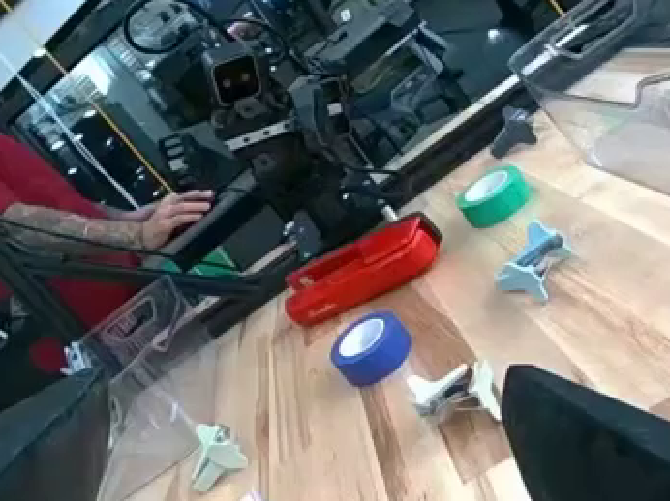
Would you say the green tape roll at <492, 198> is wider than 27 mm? yep
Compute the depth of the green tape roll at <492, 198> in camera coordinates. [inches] 21.7
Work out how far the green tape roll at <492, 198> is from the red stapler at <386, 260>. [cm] 10.7
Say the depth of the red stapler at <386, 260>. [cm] 58.0
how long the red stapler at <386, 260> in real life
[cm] 17.0
